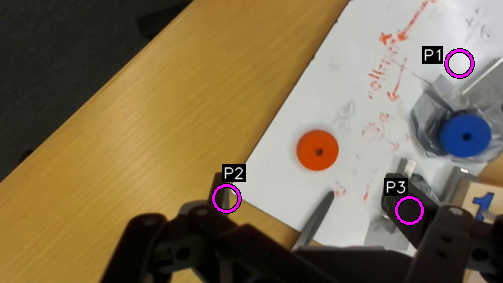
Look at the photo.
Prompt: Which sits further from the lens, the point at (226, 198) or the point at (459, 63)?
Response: the point at (459, 63)

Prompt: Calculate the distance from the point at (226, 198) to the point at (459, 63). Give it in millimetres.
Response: 251 mm

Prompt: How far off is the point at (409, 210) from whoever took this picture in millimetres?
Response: 134 mm

